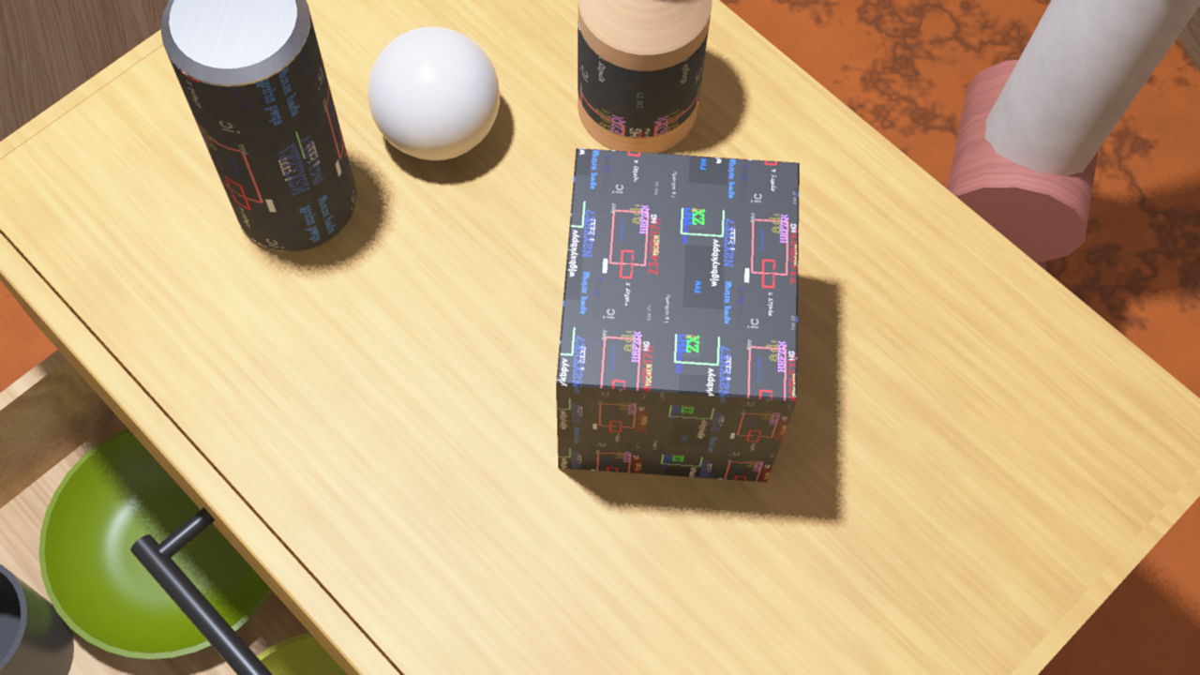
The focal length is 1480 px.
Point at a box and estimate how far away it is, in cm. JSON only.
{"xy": [679, 315], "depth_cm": 53.0}
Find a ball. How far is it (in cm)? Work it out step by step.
Location: (433, 93)
Opposite edges: (367, 93), (499, 93)
Span in pixels = 499 - 367 = 132 px
Actual span: about 5.5 cm
Distance from the camera = focal length * actual span / span in pixels = 1480 * 5.5 / 132 = 61.7 cm
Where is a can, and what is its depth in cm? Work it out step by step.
Location: (264, 115)
Opposite edges: (201, 134), (332, 100)
Span in pixels = sqrt((332 - 201)^2 + (134 - 100)^2) = 135 px
Actual span: about 5.0 cm
Distance from the camera = focal length * actual span / span in pixels = 1480 * 5.0 / 135 = 54.8 cm
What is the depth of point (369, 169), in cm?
65.6
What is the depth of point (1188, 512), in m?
0.983
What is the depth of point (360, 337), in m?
0.622
